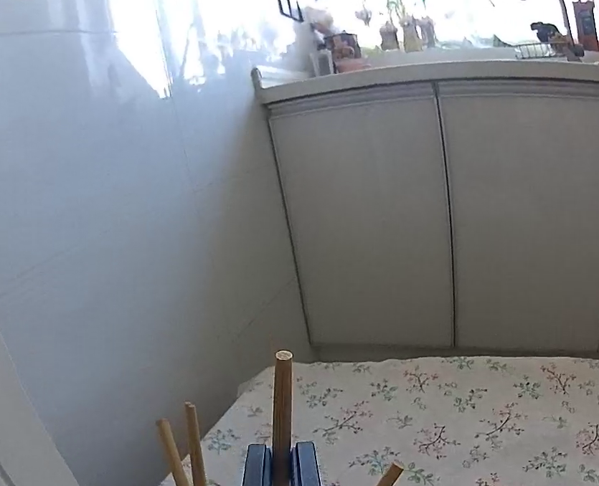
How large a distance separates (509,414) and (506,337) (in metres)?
0.590

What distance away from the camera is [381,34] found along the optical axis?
1.434 meters

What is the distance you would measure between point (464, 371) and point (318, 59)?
108.3 centimetres

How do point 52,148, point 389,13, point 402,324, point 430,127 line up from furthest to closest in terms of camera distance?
point 389,13
point 402,324
point 430,127
point 52,148

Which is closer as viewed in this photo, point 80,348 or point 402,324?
point 80,348

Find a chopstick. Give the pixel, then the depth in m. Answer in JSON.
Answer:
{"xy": [281, 421], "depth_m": 0.111}

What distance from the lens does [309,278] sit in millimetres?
1155

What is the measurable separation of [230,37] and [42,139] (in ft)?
1.895

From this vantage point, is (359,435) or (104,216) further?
(104,216)

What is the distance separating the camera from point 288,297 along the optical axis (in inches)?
43.49

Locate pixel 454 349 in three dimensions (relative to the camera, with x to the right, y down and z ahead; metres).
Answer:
(0.403, 0.260, 1.063)

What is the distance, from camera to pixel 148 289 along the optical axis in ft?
2.098

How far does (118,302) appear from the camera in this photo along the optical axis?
22.75 inches

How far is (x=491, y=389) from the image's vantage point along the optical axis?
1.701 ft

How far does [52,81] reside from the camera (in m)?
0.484

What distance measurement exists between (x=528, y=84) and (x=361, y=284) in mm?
644

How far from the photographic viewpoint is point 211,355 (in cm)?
77.8

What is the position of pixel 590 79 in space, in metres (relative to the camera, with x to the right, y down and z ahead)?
(0.613, -0.391, 0.751)
